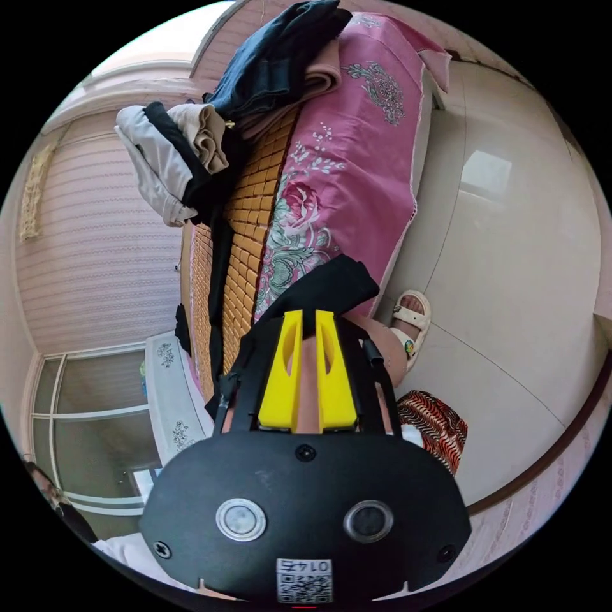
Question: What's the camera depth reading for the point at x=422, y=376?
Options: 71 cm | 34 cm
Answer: 71 cm

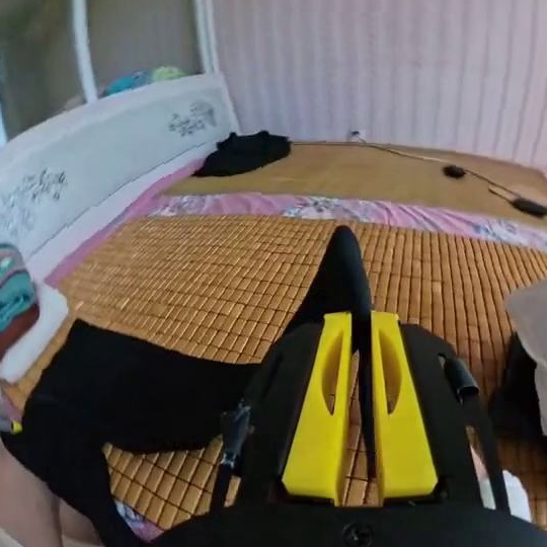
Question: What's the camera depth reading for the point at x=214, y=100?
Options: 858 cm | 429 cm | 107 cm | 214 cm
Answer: 214 cm

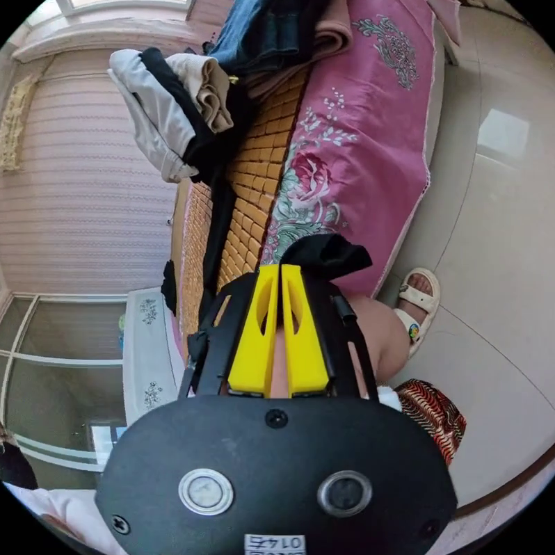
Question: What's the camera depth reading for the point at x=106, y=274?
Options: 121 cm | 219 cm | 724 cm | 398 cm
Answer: 219 cm

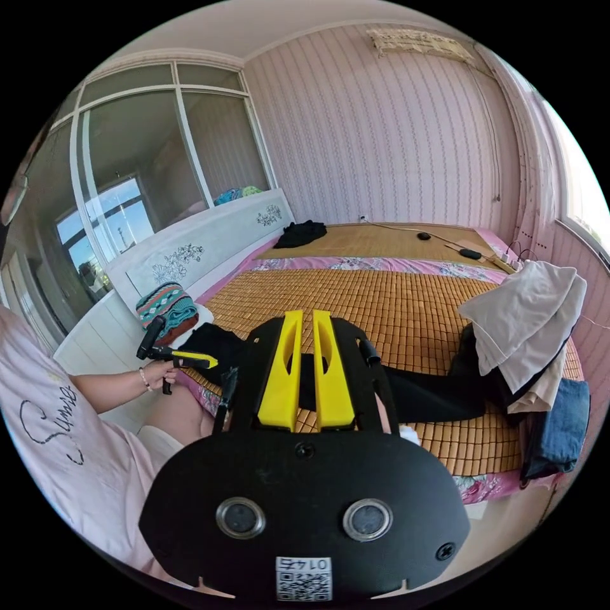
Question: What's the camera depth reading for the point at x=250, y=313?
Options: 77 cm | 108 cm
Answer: 108 cm

